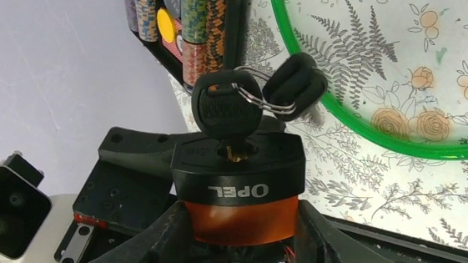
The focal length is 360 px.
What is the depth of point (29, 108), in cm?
65.6
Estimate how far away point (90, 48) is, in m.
0.703
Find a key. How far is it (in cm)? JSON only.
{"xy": [228, 117], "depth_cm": 11.3}
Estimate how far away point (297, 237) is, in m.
0.136
